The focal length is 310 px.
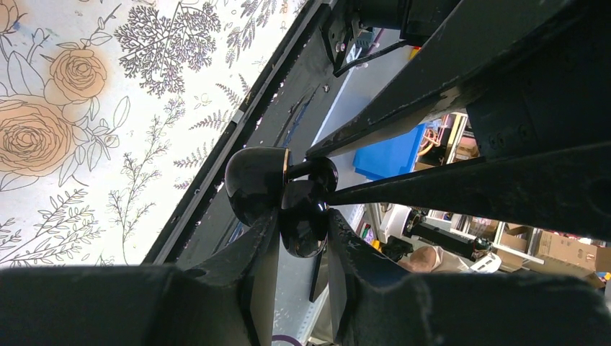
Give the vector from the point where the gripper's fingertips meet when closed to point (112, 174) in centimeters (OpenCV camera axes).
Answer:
(-12.3, -2.0, 4.8)

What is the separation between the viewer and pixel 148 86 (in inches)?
7.94

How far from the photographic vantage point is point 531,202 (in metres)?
0.076

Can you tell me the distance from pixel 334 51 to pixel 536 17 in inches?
13.95

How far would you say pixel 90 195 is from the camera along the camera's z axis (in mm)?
189

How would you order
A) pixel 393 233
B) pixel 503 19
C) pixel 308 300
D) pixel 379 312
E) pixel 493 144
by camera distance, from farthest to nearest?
pixel 393 233 → pixel 308 300 → pixel 493 144 → pixel 503 19 → pixel 379 312

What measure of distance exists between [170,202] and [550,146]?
241mm

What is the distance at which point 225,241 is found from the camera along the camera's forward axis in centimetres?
32.6

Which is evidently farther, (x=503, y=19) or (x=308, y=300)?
(x=308, y=300)

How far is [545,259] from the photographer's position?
3.204 metres

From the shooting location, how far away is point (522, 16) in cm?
6.7

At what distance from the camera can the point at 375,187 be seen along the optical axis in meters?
0.121

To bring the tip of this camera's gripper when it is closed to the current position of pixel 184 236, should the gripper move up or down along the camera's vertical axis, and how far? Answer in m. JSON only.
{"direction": "down", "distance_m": 0.035}

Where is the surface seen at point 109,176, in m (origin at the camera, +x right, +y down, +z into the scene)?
(-0.126, 0.000, 0.197)

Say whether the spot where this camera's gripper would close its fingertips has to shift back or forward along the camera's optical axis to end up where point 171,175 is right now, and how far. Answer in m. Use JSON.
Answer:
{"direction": "forward", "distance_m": 0.090}

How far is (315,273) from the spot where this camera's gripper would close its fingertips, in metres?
0.503

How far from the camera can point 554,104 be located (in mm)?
85

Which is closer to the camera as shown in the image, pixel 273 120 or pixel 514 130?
pixel 514 130

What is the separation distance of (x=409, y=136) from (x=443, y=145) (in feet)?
11.957

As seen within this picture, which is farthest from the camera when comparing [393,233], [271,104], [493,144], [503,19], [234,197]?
[393,233]

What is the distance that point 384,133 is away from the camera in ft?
0.424

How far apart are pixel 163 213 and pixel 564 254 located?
409.6cm

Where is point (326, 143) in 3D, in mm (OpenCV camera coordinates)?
(8, -15, 137)

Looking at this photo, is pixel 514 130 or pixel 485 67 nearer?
pixel 485 67

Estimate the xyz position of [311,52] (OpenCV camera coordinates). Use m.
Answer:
(0.005, -0.144, 0.362)

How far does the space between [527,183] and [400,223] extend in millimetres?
985

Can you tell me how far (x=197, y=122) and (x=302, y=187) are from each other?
153mm
